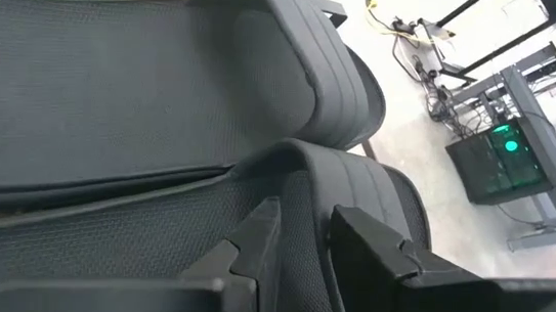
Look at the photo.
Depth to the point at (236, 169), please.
Roughly 0.130 metres
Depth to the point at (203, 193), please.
Roughly 0.118 metres
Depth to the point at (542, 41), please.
Roughly 2.401 metres
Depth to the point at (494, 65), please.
Roughly 2.692 metres
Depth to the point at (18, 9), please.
Roughly 0.107 metres
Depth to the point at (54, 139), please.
Roughly 0.095 metres
